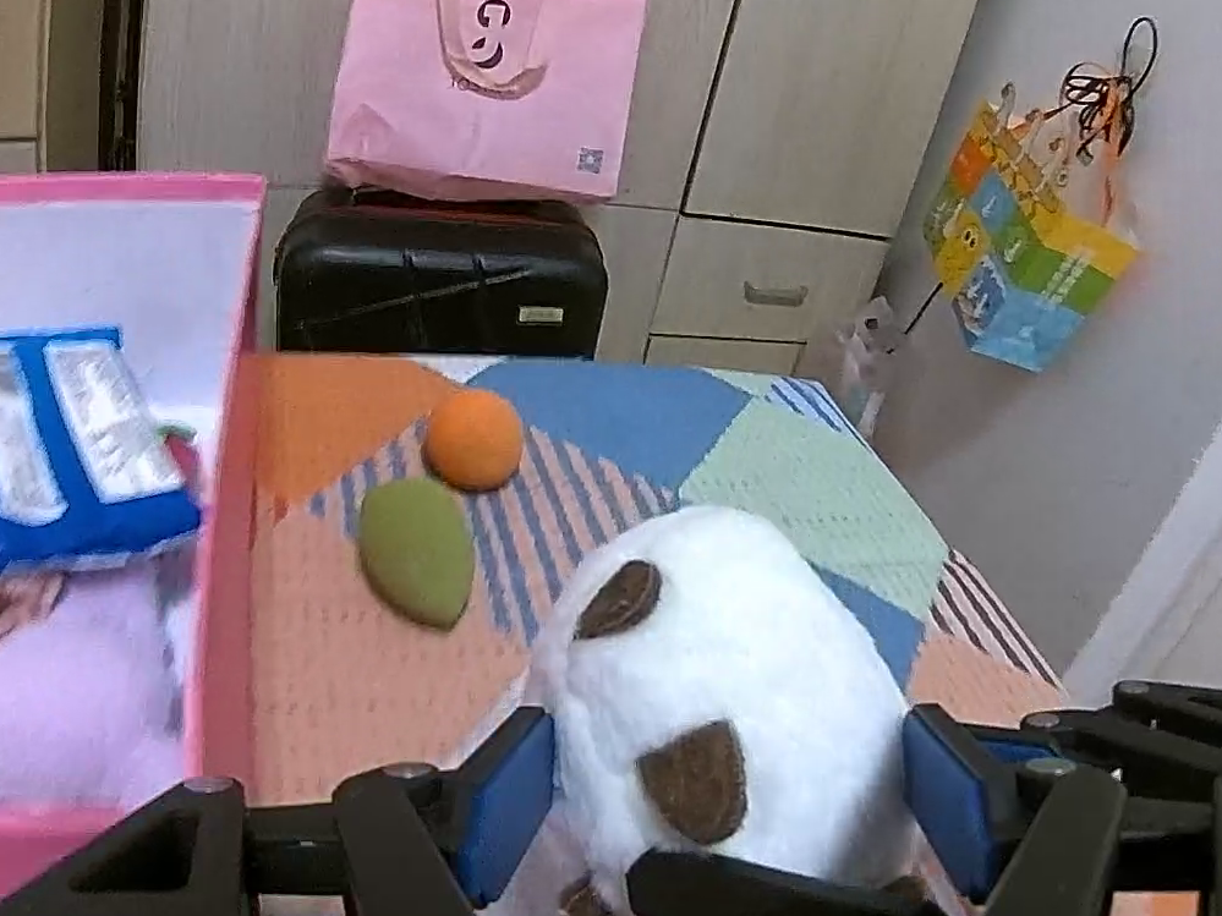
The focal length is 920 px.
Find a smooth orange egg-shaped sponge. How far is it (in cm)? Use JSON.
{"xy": [470, 429], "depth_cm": 35.4}
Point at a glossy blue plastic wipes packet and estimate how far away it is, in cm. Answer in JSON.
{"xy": [83, 484], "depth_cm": 23.3}
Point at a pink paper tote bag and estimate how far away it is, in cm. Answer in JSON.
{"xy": [483, 76], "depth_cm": 84.2}
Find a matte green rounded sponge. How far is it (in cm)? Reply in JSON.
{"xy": [416, 550], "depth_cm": 29.6}
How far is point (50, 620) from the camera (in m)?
0.206
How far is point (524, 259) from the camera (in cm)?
89.7
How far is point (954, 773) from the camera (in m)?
0.120
